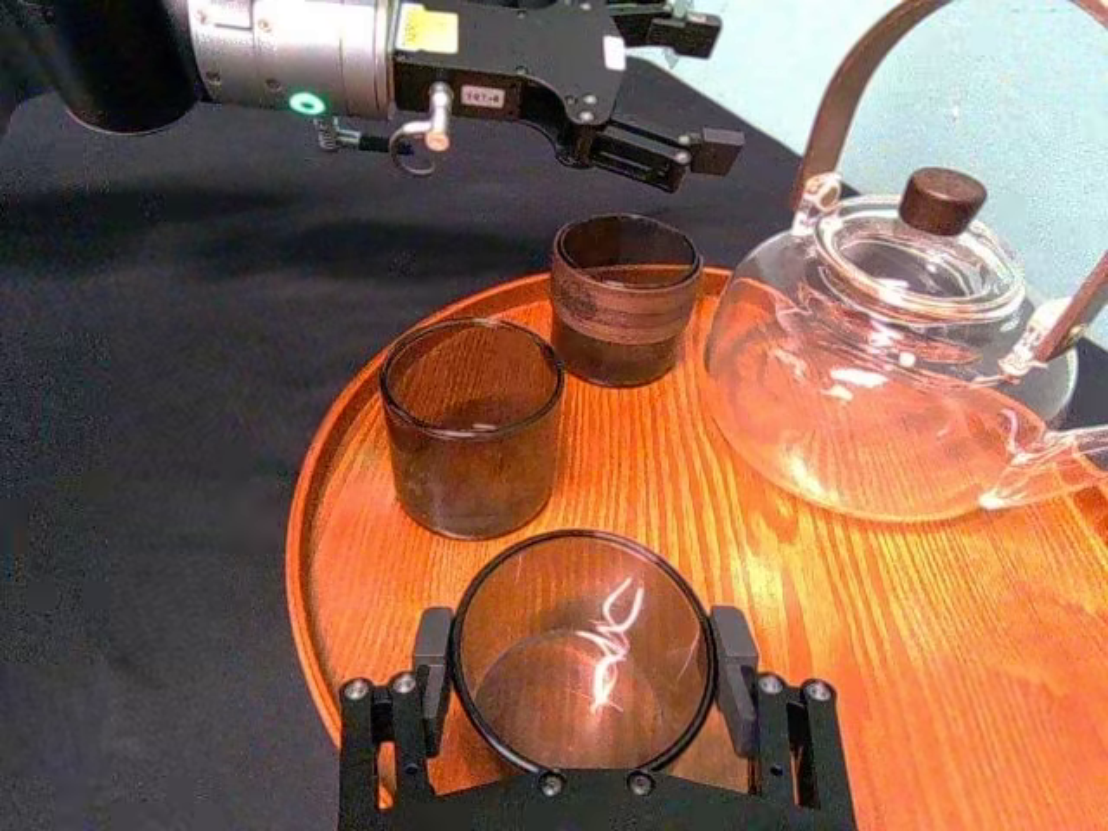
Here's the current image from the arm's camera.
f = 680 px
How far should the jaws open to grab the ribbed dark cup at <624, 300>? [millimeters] About 67 mm.
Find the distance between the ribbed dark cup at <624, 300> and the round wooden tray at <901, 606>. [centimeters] 16.4 cm or so.
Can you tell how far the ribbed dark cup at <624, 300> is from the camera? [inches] The camera is 11.7 in from the ribbed dark cup at <624, 300>.
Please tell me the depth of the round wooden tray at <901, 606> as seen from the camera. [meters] Looks like 0.253 m.
